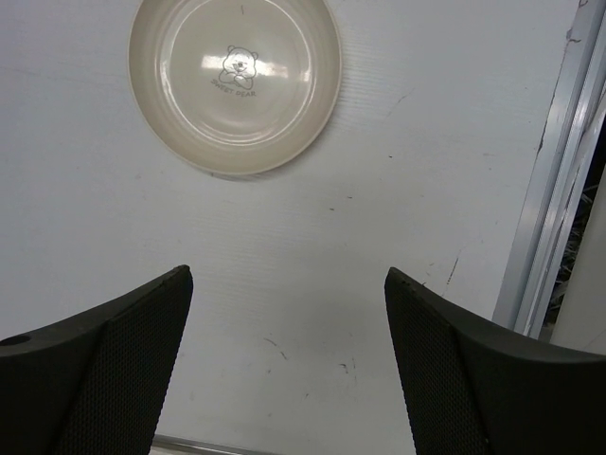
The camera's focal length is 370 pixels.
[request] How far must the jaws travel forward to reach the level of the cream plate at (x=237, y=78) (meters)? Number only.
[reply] 0.264
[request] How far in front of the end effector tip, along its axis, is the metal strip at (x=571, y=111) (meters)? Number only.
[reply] 0.243
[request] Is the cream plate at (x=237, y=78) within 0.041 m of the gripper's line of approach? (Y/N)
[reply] N
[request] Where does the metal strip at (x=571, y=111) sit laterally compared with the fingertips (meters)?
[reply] right: 0.271
